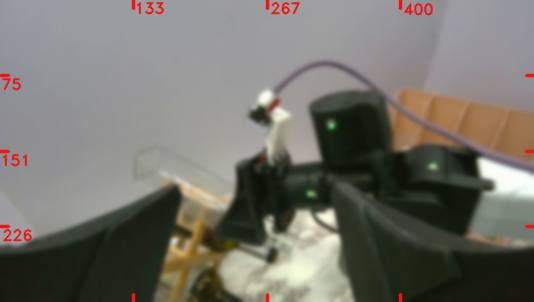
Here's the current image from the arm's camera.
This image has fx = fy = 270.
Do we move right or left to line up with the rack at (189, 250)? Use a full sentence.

Relative to the gripper, the rack at (189, 250) is on the left.

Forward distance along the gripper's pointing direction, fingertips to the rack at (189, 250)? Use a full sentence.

Only counting the approach direction, the rack at (189, 250) is forward of the fingertip plane by 9.4 cm.

